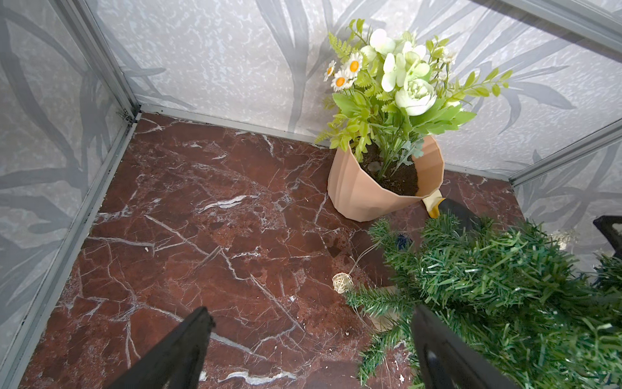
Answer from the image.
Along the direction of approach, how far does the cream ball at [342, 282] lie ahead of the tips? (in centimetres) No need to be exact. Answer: 19 cm.
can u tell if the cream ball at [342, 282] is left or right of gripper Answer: Right.
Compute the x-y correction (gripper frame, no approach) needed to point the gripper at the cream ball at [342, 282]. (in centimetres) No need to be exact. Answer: Right: 5 cm, down: 19 cm.
